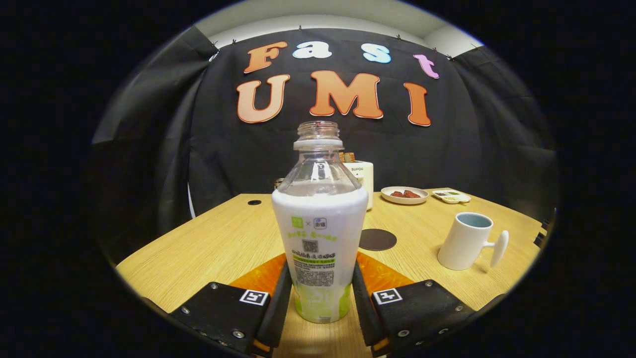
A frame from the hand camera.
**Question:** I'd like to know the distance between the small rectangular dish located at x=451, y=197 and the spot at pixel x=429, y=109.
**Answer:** 58 centimetres.

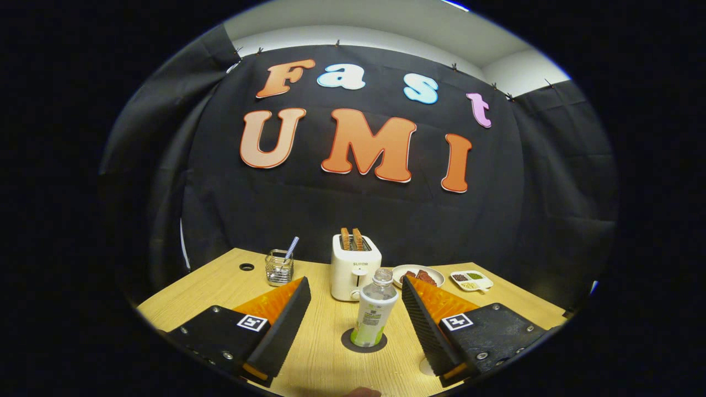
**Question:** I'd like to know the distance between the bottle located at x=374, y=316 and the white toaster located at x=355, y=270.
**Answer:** 19 centimetres.

